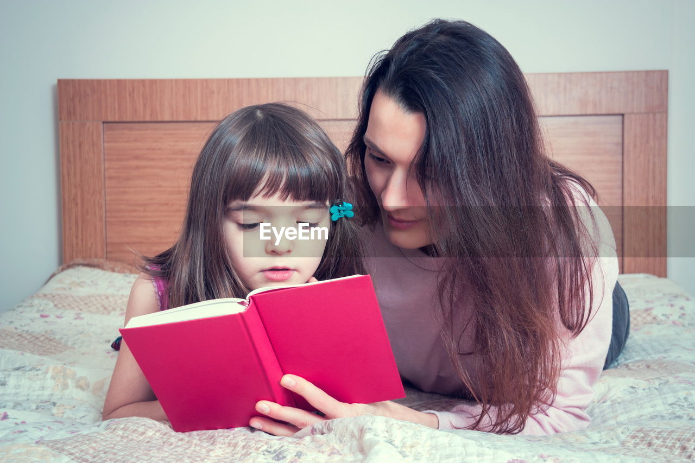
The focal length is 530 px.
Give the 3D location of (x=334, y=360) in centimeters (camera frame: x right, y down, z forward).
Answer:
(-2, 18, 73)

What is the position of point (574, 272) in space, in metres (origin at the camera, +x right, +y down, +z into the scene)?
(0.39, 0.07, 0.91)

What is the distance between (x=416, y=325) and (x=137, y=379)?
1.77 ft

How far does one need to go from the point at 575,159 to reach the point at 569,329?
1544 millimetres

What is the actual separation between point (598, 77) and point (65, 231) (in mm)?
2336

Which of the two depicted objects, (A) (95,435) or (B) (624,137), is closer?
(A) (95,435)

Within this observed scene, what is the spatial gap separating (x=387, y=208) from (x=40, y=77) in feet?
6.77

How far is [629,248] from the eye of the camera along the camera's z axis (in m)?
2.25

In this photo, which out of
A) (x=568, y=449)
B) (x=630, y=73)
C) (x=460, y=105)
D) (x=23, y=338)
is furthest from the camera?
(x=630, y=73)

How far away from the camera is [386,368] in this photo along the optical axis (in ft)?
2.43

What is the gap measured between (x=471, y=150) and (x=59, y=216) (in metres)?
2.06

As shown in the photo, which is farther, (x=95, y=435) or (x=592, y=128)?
(x=592, y=128)

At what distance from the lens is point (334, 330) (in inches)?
27.6

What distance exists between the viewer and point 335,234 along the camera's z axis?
40.7 inches

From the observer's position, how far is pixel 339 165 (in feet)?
3.30

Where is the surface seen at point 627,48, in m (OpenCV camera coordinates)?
(1.19, -0.78, 2.23)

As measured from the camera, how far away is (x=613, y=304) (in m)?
1.19

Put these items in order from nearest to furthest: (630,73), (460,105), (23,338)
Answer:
(460,105) < (23,338) < (630,73)

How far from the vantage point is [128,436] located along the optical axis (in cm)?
69

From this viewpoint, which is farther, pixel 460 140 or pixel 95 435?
pixel 460 140

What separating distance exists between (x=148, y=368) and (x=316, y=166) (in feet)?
1.44

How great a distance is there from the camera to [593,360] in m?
0.93

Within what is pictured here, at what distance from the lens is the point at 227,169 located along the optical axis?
0.91m
